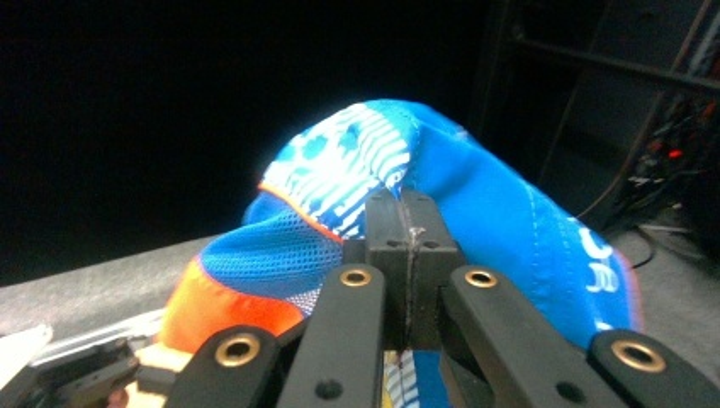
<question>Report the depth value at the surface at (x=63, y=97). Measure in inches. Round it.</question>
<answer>34 in</answer>
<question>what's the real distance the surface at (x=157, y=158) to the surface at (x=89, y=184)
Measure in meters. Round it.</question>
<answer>0.19 m</answer>
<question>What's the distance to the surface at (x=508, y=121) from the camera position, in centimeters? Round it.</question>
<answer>140 cm</answer>
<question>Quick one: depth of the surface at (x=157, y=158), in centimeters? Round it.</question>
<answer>105 cm</answer>
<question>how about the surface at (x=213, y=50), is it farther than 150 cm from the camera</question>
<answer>No</answer>
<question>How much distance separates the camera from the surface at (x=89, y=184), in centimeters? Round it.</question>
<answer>101 cm</answer>
